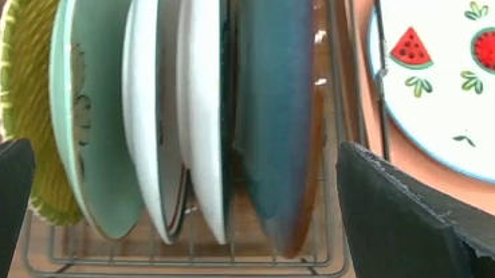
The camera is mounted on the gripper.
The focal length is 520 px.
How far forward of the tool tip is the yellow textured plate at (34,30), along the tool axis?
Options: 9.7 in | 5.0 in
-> 5.0 in
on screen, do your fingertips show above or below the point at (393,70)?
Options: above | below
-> below
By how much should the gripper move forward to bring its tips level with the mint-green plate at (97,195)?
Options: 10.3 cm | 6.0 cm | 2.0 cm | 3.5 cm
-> 6.0 cm
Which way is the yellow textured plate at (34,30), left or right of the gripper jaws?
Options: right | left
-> left
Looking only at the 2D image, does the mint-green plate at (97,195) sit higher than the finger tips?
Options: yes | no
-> no
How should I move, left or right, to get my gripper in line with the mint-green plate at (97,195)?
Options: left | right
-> left
